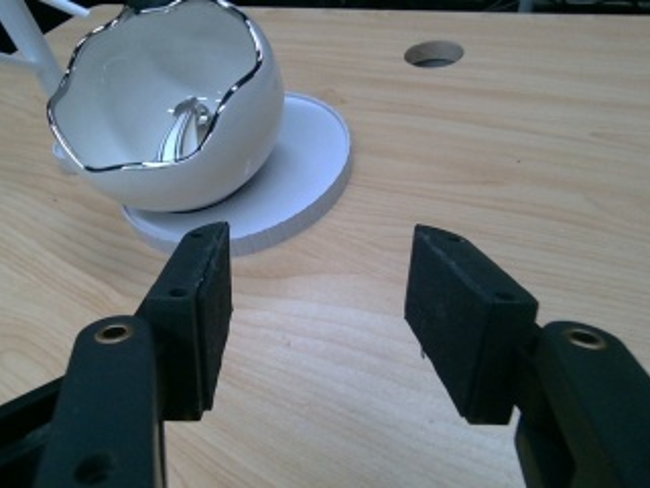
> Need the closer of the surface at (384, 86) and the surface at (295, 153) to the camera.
The surface at (295, 153).
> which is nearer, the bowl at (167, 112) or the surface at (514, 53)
The bowl at (167, 112).
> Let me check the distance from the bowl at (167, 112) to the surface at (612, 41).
35.1 centimetres.
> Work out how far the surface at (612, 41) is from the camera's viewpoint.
37.1 centimetres.
